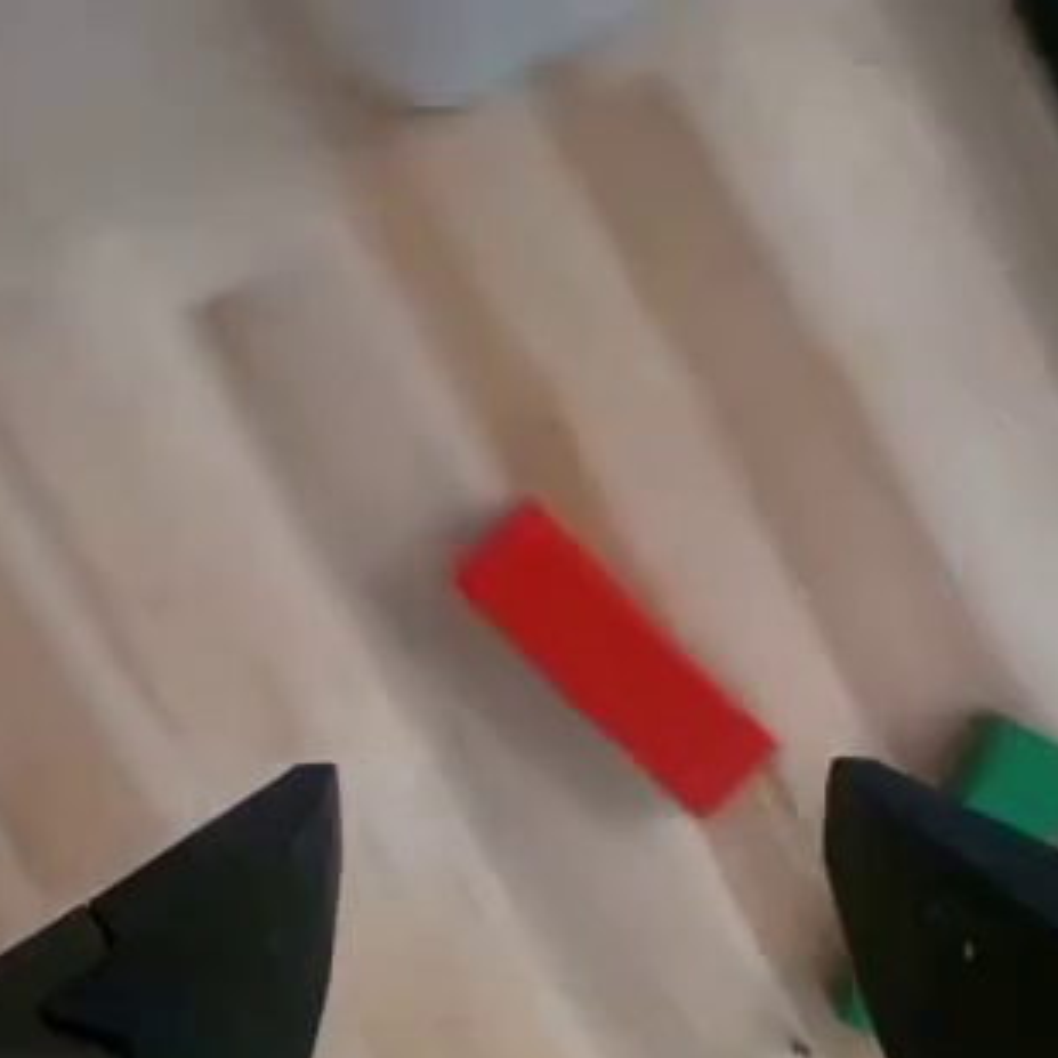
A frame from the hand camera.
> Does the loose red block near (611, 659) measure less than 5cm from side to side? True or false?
True.
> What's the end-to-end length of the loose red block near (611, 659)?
7.7cm.
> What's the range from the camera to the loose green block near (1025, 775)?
24.8cm.
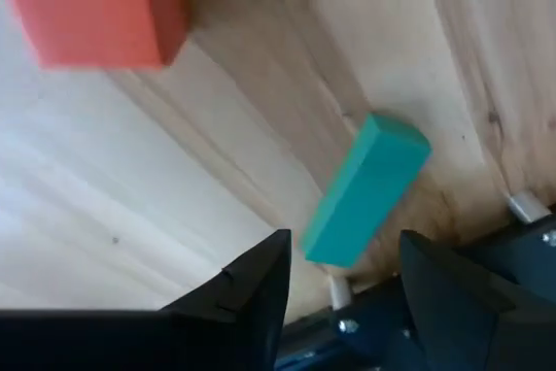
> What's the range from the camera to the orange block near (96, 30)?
6.9cm.
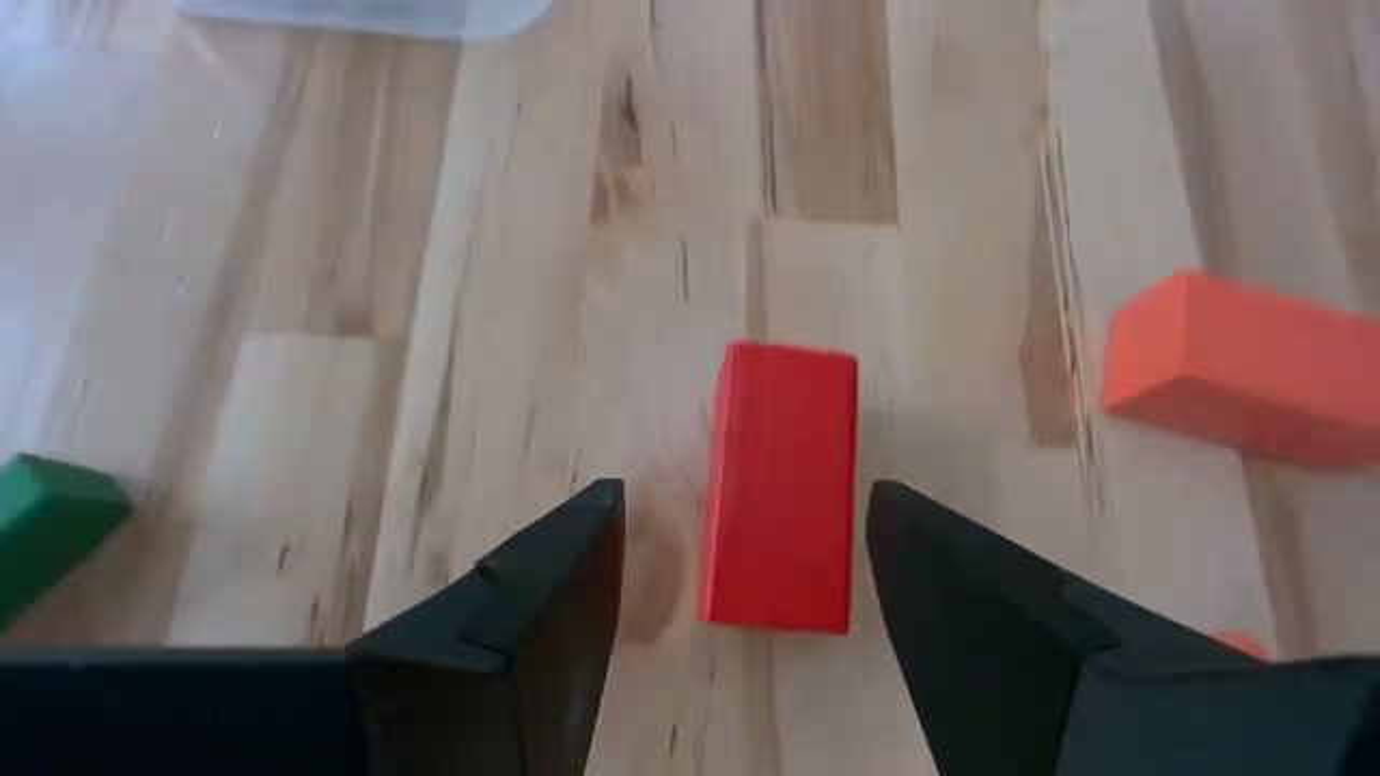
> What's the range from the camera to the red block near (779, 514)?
14.1cm.
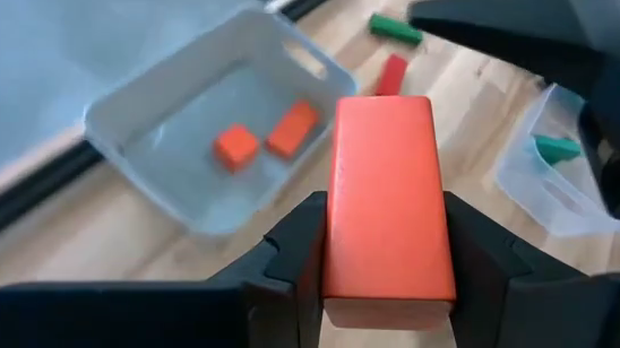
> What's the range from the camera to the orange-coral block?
9.5cm.
